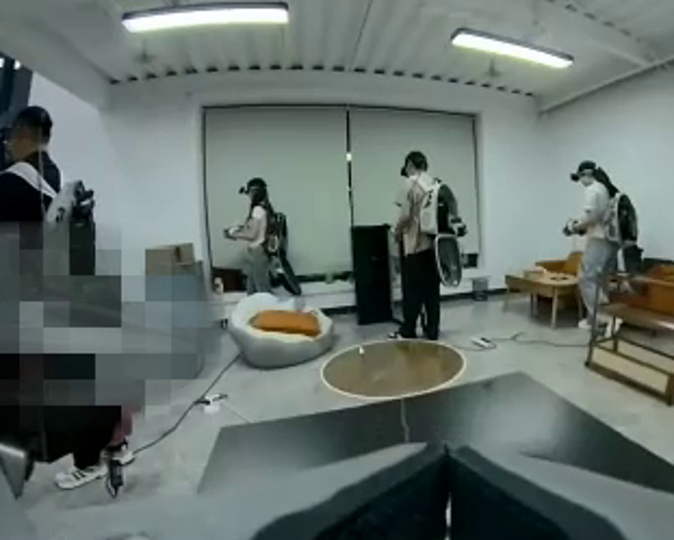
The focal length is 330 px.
Question: Tell me the distance from the viewpoint to the spot at pixel (284, 131).
Options: 19.3 feet | 13.1 feet
Answer: 13.1 feet

Question: Tell me the distance from the viewpoint to the spot at pixel (620, 230).
Options: 9.0 feet | 12.6 feet | 6.4 feet | 17.8 feet
Answer: 6.4 feet

Question: Tell me the distance from the viewpoint to the spot at pixel (170, 217).
Options: 8.2 feet | 12.7 feet | 5.3 feet
Answer: 12.7 feet

Question: Tell me the distance from the viewpoint to the spot at pixel (443, 144).
Options: 13.4 feet | 6.2 feet
Answer: 13.4 feet

Question: Tell me the distance from the viewpoint to the spot at pixel (638, 44).
Options: 26.6 feet | 6.3 feet | 12.9 feet | 3.0 feet
Answer: 6.3 feet

Question: Tell me the distance from the viewpoint to the spot at pixel (150, 267).
Options: 11.4 feet | 22.9 feet | 92.6 feet | 46.0 feet
Answer: 11.4 feet

Question: Is the separation between the spot at pixel (191, 395) and the camera under 4.5 feet?
Options: No | Yes
Answer: No

Question: what is distance between the spot at pixel (170, 217) and the spot at pixel (284, 131)
Options: 2.7 feet | 5.5 feet
Answer: 5.5 feet

